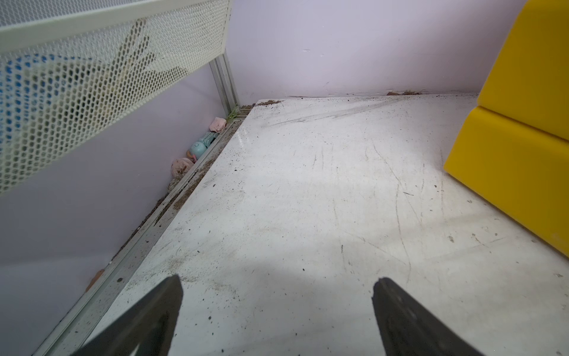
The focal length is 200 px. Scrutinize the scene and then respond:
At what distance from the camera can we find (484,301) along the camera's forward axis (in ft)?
0.479

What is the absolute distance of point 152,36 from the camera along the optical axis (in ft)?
0.482

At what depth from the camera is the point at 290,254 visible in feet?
0.639

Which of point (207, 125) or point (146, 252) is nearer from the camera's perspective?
point (146, 252)

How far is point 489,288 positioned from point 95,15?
0.986ft

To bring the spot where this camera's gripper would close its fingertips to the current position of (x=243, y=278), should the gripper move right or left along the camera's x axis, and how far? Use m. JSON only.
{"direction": "left", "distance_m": 0.034}

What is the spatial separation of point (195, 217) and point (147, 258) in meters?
0.062

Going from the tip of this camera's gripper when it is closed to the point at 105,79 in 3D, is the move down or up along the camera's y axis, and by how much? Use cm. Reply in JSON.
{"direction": "up", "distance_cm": 11.1}

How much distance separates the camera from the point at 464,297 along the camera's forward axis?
149mm

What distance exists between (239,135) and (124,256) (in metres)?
0.233

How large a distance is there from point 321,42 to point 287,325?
404 millimetres

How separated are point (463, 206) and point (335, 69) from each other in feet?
0.988

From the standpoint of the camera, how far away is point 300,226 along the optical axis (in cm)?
21.5

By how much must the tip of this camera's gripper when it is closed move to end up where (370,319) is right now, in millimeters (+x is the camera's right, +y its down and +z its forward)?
(68, 50, 54)

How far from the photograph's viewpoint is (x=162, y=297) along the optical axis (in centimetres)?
7.9

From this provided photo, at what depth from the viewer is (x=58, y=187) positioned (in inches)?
8.63

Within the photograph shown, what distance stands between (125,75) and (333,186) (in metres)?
0.220

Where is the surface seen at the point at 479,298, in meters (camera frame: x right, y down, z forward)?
(0.148, 0.085, 0.147)

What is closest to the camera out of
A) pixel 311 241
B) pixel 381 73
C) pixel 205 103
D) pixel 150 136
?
pixel 311 241

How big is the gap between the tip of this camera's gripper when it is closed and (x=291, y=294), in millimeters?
87

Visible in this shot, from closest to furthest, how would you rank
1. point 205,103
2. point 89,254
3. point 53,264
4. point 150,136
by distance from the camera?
point 53,264 < point 89,254 < point 150,136 < point 205,103

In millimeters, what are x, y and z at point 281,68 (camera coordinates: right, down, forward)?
(3, -209, 418)

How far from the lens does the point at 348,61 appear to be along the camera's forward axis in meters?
0.372

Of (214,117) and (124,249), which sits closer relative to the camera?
(124,249)

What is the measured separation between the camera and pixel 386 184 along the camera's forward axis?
0.234 metres

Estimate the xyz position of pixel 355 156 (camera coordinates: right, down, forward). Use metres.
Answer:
(0.105, -0.025, 0.278)

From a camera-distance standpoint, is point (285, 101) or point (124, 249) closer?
point (124, 249)
